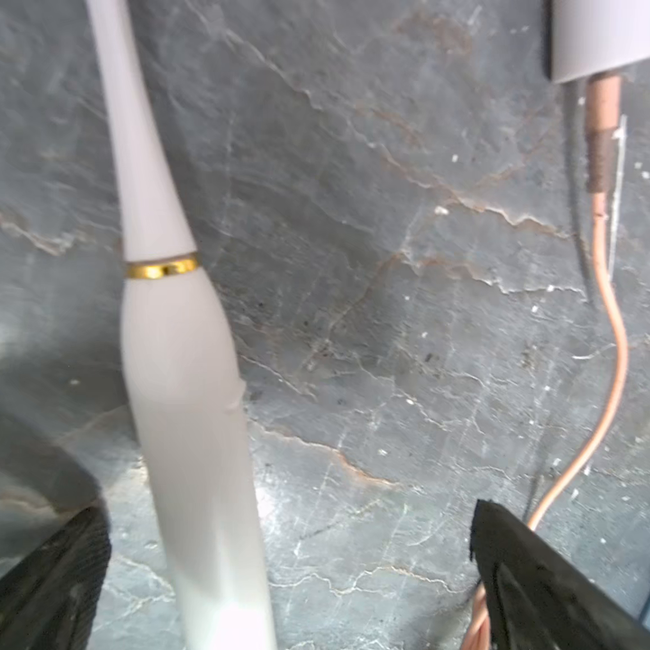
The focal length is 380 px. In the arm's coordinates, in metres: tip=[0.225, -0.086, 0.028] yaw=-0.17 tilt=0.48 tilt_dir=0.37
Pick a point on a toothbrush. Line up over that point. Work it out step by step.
Toothbrush: at (211, 590)
Spot straight below the gripper: (264, 487)
Error right in the picture ≈ -0.020 m
Error up in the picture ≈ -0.015 m
Picture right, in the arm's axes = (cos(yaw), sin(yaw)) = (cos(-0.17), sin(-0.17)) = (0.986, -0.169)
Picture up, in the arm's axes = (-sin(yaw), cos(yaw)) = (0.169, 0.986)
Move = error right * picture right + error up * picture up = -0.020 * (0.986, -0.169) + (-0.015) * (0.169, 0.986) = (-0.022, -0.011) m
Goal = tip + move = (0.225, -0.086) + (-0.022, -0.011) = (0.203, -0.097) m
Distance to move = sqrt((-0.022)^2 + (-0.011)^2) = 0.025 m
Already lined up (within 0.02 m)? 0.025 >= 0.02, so no
